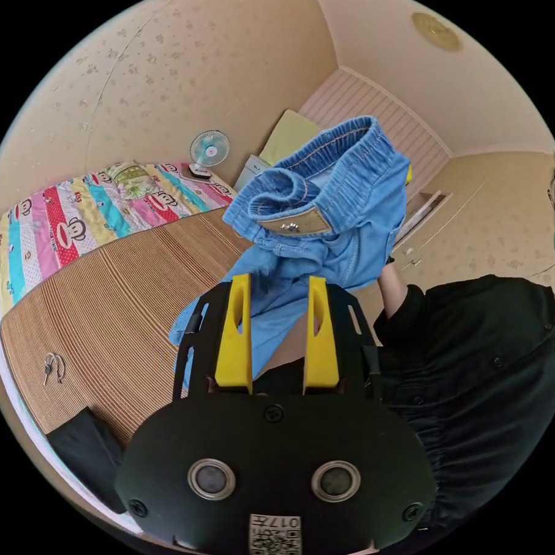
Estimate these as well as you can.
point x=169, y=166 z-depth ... 127 cm.
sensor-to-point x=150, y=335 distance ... 50 cm.
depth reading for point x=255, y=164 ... 233 cm.
